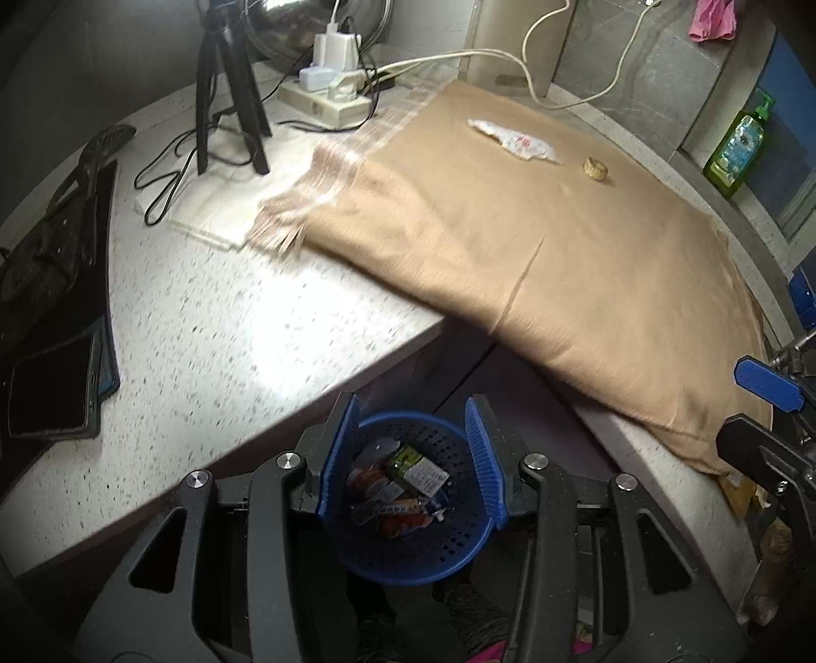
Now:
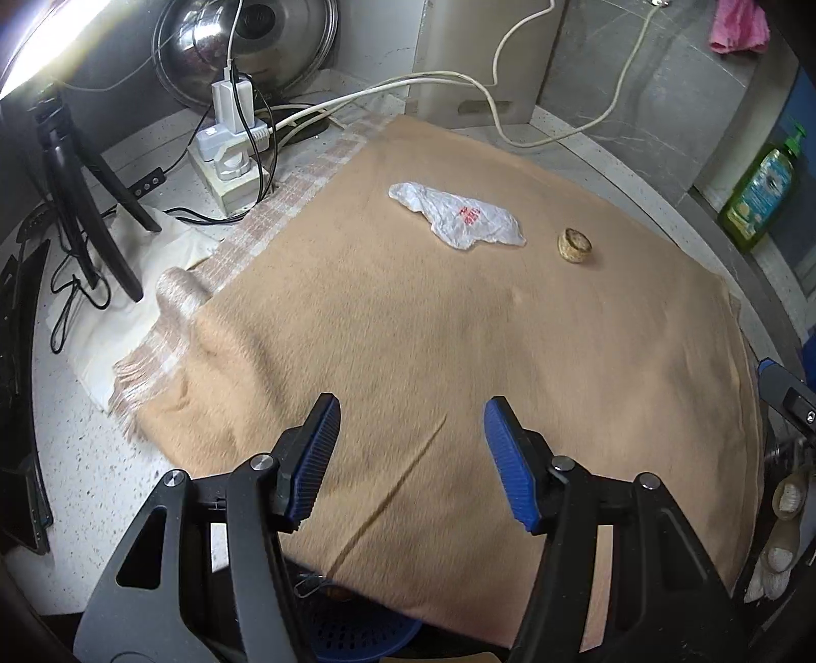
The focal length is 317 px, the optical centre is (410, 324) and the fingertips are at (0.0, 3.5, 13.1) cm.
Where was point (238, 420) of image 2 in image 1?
[408, 221]
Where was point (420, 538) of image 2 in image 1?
[554, 295]
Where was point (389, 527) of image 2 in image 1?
[533, 286]
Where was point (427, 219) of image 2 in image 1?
[498, 140]
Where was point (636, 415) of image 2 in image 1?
[658, 269]
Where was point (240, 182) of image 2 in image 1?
[353, 104]
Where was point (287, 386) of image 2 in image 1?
[439, 207]
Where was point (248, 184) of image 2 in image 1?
[360, 106]
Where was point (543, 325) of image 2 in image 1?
[586, 207]
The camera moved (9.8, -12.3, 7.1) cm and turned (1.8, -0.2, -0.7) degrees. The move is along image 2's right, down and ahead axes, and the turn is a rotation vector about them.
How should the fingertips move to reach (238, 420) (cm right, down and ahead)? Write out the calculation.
Same point in image 1: (408, 221)
Lens distortion: too large to triangulate
Depth by eye ≈ 15.5 cm
Right of the camera ≈ -9.8 cm
Down from the camera ≈ 5.4 cm
Offset = (right, down, depth) - fingertips = (-9.8, 5.4, 15.5) - (0.0, 3.5, 13.1) = (-9.8, 1.9, 2.4) cm
Between the fingers? no
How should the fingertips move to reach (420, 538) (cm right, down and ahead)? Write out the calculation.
Same point in image 1: (554, 295)
Lens distortion: too large to triangulate
Depth by eye ≈ 13.7 cm
Right of the camera ≈ 0.5 cm
Down from the camera ≈ 11.1 cm
Offset = (right, down, depth) - fingertips = (0.5, 11.1, 13.7) - (0.0, 3.5, 13.1) = (0.5, 7.6, 0.6) cm
Between the fingers? no
